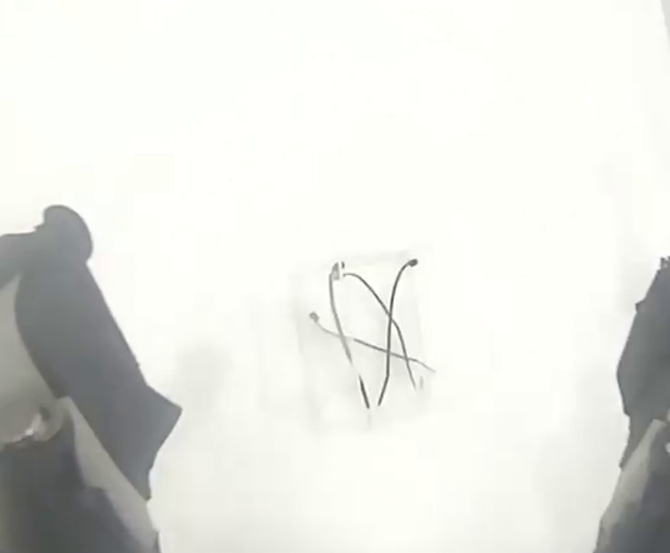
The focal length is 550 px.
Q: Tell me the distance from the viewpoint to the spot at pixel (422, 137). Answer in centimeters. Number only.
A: 39.0
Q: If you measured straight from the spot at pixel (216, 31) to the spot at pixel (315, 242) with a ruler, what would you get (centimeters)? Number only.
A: 13.0
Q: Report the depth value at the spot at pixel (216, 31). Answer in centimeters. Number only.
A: 30.9
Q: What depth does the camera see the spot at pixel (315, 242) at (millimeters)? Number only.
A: 328
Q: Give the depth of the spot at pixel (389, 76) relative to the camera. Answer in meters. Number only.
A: 0.378
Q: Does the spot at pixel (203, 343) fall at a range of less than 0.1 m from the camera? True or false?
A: False.
